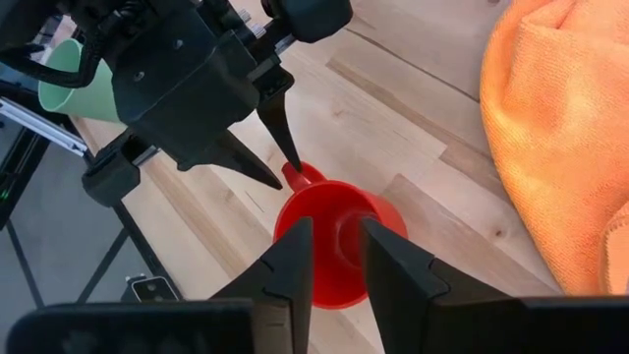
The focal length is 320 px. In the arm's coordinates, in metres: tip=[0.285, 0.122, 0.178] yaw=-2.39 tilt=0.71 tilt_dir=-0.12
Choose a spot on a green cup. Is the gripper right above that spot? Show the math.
Green cup: pixel (85, 102)
Going straight down, the gripper lands at: (431, 230)
Offset right in the image ≈ -0.345 m
Offset up in the image ≈ 0.140 m
Image right, in the arm's axes = (cos(yaw), sin(yaw)) = (cos(-2.39), sin(-2.39)) = (-0.731, -0.683)
Image up, in the arm's axes = (-sin(yaw), cos(yaw)) = (0.683, -0.731)
Move = offset right * image right + offset up * image up = -0.345 * (-0.731, -0.683) + 0.140 * (0.683, -0.731) = (0.348, 0.133) m
Goal = tip + move = (0.285, 0.122) + (0.348, 0.133) = (0.633, 0.255) m
Length of the move = sqrt(0.348^2 + 0.133^2) = 0.373 m
Lined up (within 0.02 m)? 0.373 >= 0.02, so no
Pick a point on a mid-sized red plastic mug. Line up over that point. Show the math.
Mid-sized red plastic mug: pixel (328, 201)
Going straight down, the gripper lands at: (431, 230)
Offset right in the image ≈ -0.068 m
Offset up in the image ≈ 0.022 m
Image right, in the arm's axes = (cos(yaw), sin(yaw)) = (cos(-2.39), sin(-2.39)) = (-0.731, -0.683)
Image up, in the arm's axes = (-sin(yaw), cos(yaw)) = (0.683, -0.731)
Move = offset right * image right + offset up * image up = -0.068 * (-0.731, -0.683) + 0.022 * (0.683, -0.731) = (0.065, 0.030) m
Goal = tip + move = (0.285, 0.122) + (0.065, 0.030) = (0.350, 0.152) m
Length of the move = sqrt(0.065^2 + 0.030^2) = 0.072 m
Lined up to begin with (within 0.02 m)? 0.072 >= 0.02, so no
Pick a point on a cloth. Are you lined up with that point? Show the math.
Cloth: pixel (555, 64)
Going straight down, the gripper lands at: (431, 230)
Offset right in the image ≈ 0.089 m
Offset up in the image ≈ 0.106 m
Image right, in the arm's axes = (cos(yaw), sin(yaw)) = (cos(-2.39), sin(-2.39)) = (-0.731, -0.683)
Image up, in the arm's axes = (-sin(yaw), cos(yaw)) = (0.683, -0.731)
Move = offset right * image right + offset up * image up = 0.089 * (-0.731, -0.683) + 0.106 * (0.683, -0.731) = (0.007, -0.138) m
Goal = tip + move = (0.285, 0.122) + (0.007, -0.138) = (0.292, -0.016) m
Length of the move = sqrt(0.007^2 + (-0.138)^2) = 0.138 m
Lined up (within 0.02 m)? 0.138 >= 0.02, so no
